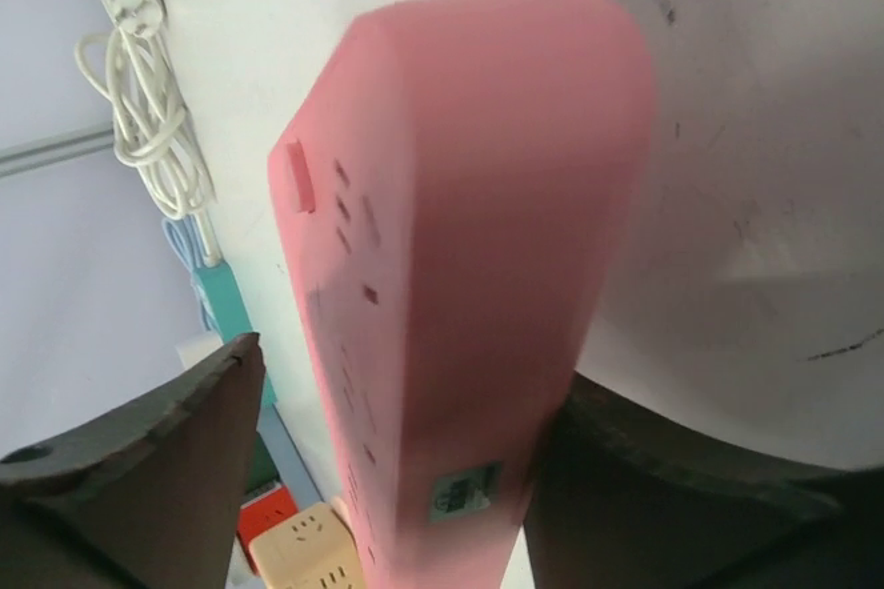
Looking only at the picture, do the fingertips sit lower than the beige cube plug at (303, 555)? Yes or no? no
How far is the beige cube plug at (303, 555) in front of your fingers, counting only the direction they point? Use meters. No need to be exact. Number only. 0.01
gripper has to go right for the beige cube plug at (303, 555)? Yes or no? no
